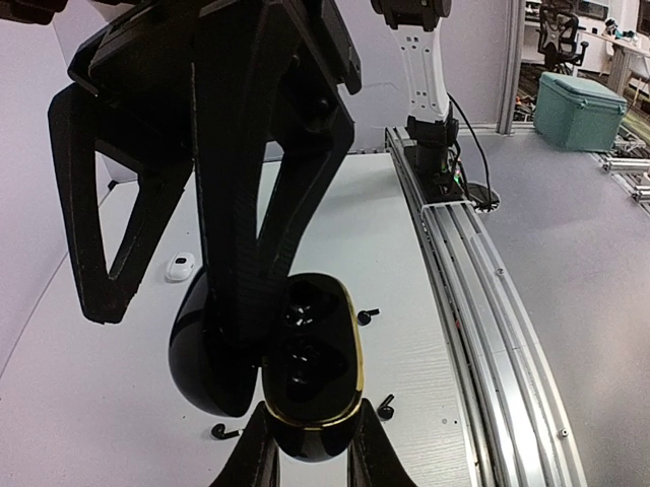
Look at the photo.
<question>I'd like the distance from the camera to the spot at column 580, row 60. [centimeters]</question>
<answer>The camera is 295 centimeters from the spot at column 580, row 60.</answer>
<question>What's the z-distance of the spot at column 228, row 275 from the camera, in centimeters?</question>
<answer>Roughly 7 centimeters.</answer>
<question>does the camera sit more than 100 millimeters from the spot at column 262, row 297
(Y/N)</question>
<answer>N.</answer>
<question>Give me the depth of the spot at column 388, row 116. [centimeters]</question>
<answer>Looks like 77 centimeters.</answer>
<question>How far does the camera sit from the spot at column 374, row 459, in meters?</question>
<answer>Its depth is about 0.06 meters.</answer>
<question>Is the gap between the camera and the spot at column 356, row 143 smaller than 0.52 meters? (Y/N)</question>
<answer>N.</answer>
